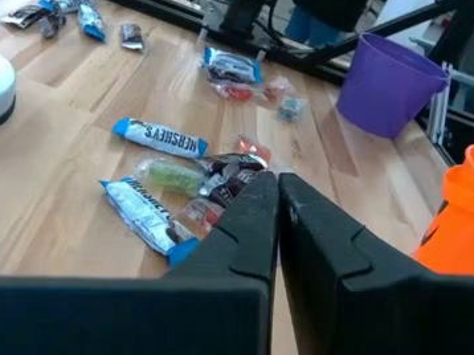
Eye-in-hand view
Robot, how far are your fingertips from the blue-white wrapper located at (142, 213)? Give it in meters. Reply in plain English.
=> Right now, the blue-white wrapper located at (142, 213) is 0.234 meters from the gripper tips.
